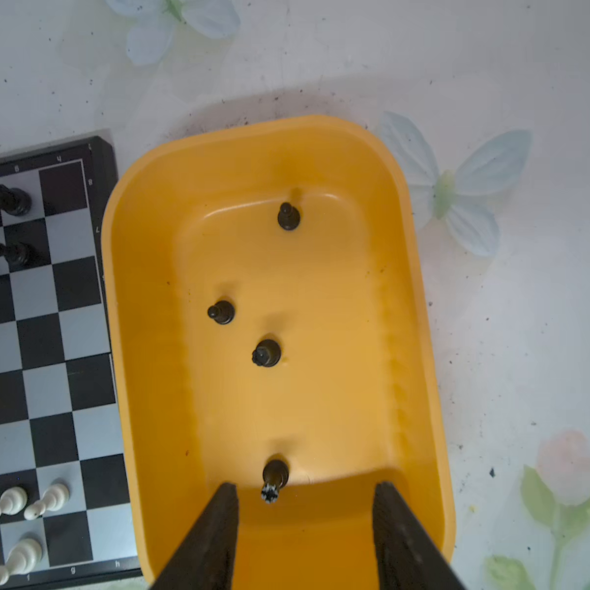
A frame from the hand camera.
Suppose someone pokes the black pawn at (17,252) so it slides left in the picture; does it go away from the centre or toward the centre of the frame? away from the centre
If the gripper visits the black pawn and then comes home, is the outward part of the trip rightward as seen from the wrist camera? no
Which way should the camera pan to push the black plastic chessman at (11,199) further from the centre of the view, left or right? right
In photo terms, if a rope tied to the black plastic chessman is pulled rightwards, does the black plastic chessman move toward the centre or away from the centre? toward the centre
